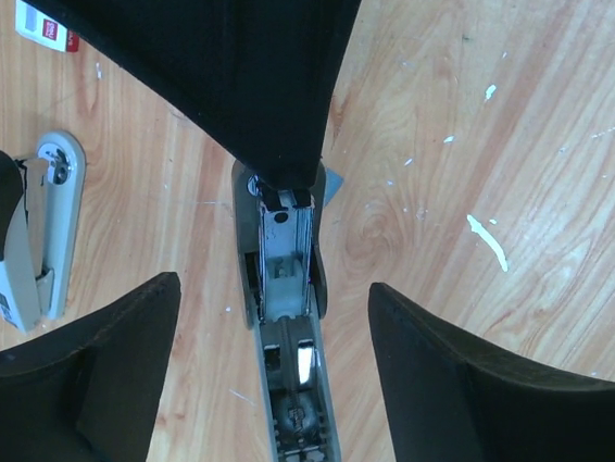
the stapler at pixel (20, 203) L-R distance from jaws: 15.6 cm to the left
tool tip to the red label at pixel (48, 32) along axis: 16.4 cm
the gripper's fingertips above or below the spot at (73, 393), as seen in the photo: above
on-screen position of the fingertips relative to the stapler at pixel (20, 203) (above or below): below
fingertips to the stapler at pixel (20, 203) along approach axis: 9.2 cm
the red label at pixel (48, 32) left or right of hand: left
